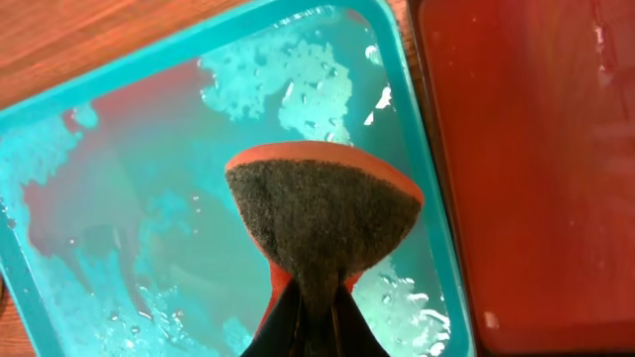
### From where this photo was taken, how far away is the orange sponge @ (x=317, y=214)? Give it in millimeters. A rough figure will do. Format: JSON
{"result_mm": 85}

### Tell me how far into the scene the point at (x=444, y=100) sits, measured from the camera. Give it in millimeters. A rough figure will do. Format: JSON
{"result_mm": 206}

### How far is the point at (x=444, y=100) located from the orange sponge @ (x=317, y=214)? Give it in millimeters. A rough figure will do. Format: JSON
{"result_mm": 159}

